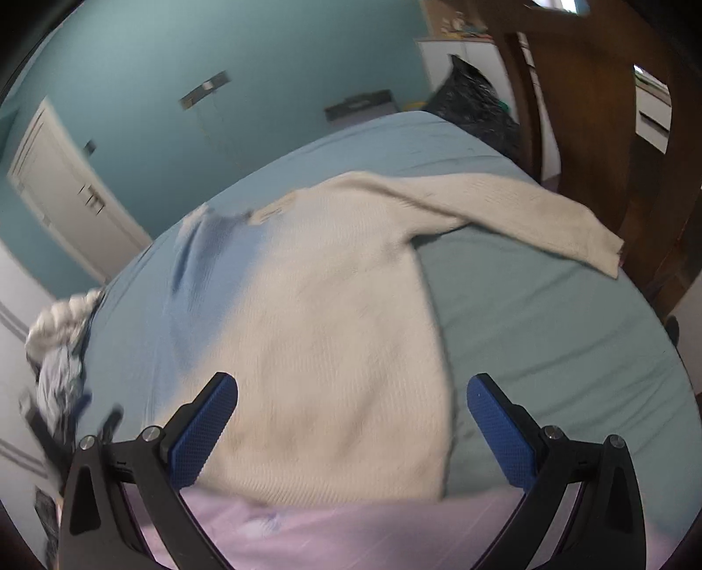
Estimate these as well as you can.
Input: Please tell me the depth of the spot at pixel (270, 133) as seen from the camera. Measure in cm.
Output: roughly 136.5 centimetres
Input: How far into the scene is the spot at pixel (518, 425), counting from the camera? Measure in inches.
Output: roughly 2.7 inches
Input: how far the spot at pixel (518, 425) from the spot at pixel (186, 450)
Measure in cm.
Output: roughly 10.8 centimetres
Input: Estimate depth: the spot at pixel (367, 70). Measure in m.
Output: roughly 1.167 metres
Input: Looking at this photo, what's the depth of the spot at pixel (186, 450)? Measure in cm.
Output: roughly 6.4 centimetres
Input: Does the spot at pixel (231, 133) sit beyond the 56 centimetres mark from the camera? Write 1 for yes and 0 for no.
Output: 1
